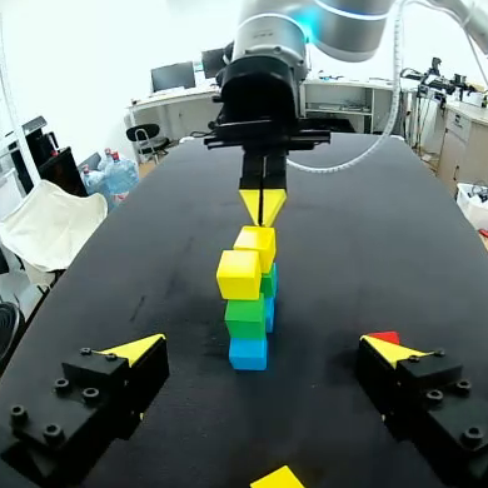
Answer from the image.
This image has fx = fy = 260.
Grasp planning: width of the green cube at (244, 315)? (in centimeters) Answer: 3.1
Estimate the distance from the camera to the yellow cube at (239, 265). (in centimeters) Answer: 21.0
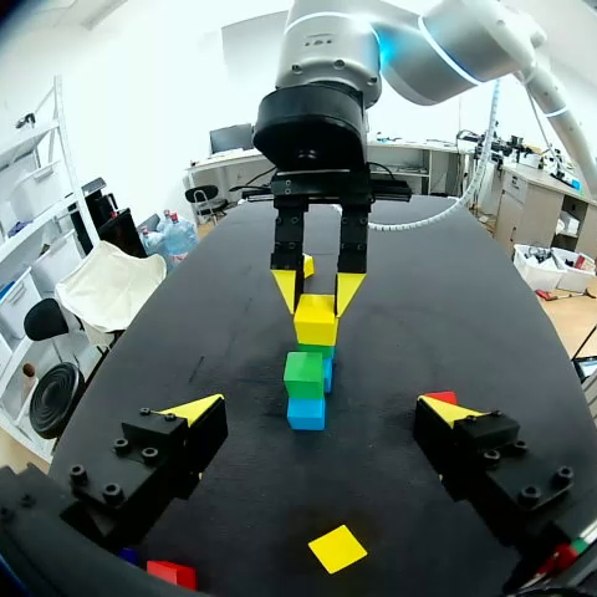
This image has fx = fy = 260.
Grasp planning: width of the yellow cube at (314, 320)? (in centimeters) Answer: 3.3
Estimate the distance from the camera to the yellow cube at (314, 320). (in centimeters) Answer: 19.8
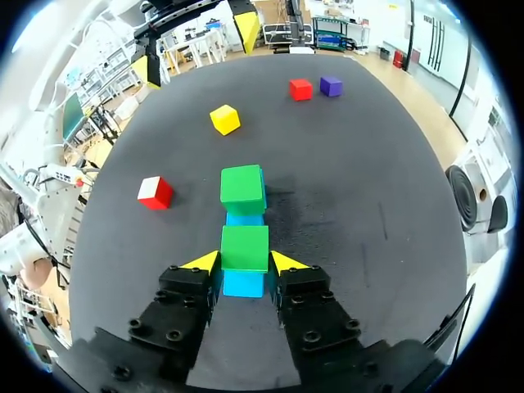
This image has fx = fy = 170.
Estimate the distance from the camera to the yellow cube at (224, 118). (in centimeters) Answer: 22.6
